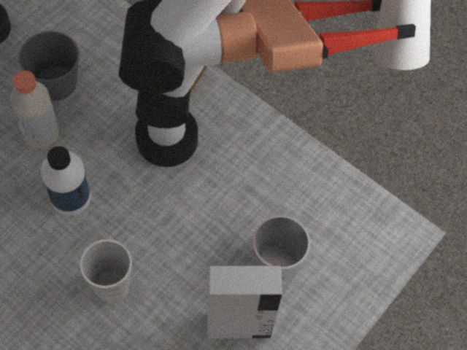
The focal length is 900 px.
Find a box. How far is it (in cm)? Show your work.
Position in the image: (243, 300)
Edges: (208, 301), (279, 301)
Span in pixels = 279 - 208 = 71 px
Physical span: about 8.7 cm
Depth = focal length * physical span / span in pixels = 900 * 8.7 / 71 = 110.3 cm
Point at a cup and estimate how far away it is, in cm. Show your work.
Position in the image: (52, 62)
Edges: (30, 37), (76, 84)
Span in pixels = sqrt((76 - 30)^2 + (84 - 37)^2) = 66 px
Physical span: about 9.7 cm
Depth = focal length * physical span / span in pixels = 900 * 9.7 / 66 = 132.3 cm
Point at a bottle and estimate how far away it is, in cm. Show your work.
Position in the image: (66, 181)
Edges: (46, 187), (84, 174)
Span in pixels = sqrt((84 - 46)^2 + (187 - 174)^2) = 40 px
Physical span: about 5.5 cm
Depth = focal length * physical span / span in pixels = 900 * 5.5 / 40 = 123.8 cm
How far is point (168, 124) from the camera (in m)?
1.24
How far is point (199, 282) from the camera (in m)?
1.27
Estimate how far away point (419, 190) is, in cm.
234.0
